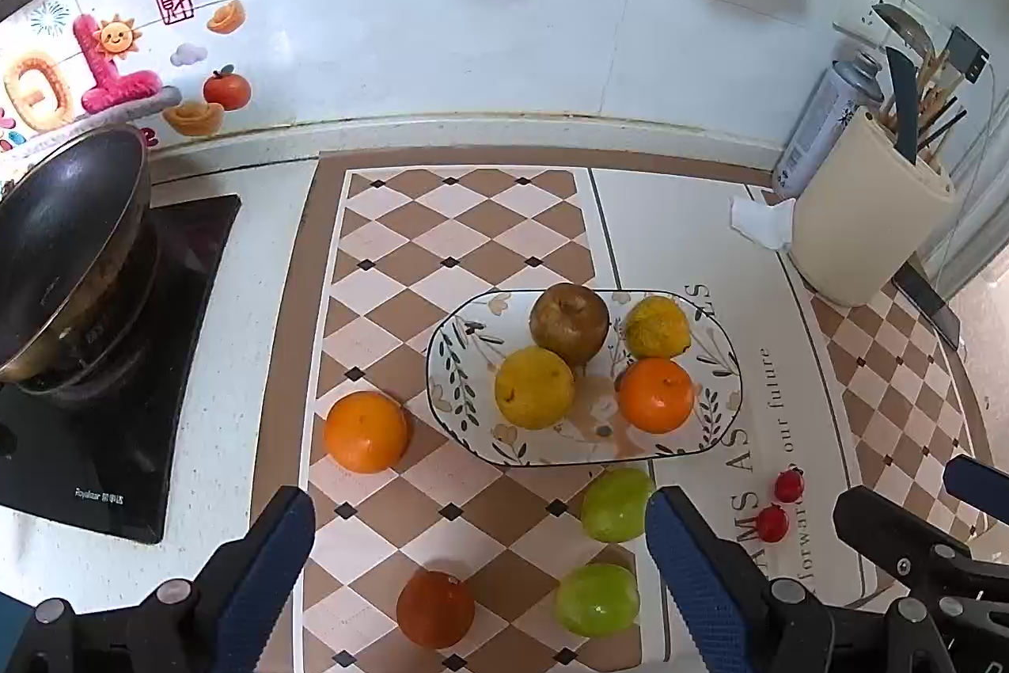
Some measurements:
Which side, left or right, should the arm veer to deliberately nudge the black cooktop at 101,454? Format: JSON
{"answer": "left"}
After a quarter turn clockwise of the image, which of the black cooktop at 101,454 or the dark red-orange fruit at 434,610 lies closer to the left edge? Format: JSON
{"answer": "the dark red-orange fruit"}
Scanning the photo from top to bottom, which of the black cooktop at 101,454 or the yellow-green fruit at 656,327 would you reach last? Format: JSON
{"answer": "the black cooktop"}
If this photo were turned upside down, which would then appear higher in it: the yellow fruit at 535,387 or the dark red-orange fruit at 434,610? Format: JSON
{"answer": "the dark red-orange fruit"}
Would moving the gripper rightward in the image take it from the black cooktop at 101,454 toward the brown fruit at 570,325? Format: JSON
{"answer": "yes"}
